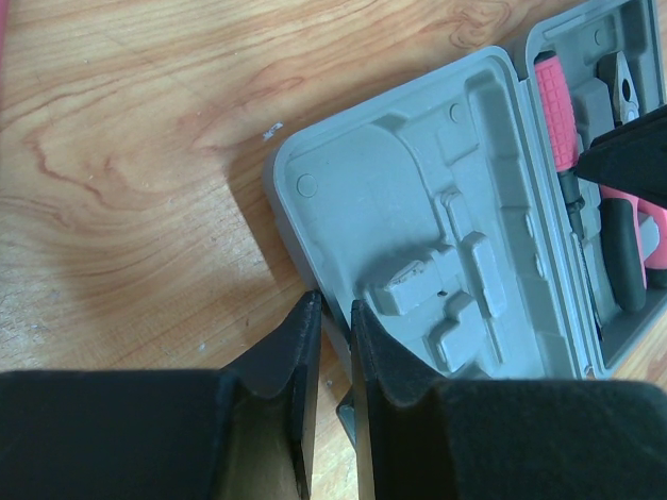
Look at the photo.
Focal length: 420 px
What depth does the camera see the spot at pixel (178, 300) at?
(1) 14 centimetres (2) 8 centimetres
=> 1
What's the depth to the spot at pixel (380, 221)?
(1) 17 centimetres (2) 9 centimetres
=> 1
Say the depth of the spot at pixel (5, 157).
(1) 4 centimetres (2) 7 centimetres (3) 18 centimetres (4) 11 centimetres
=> 4
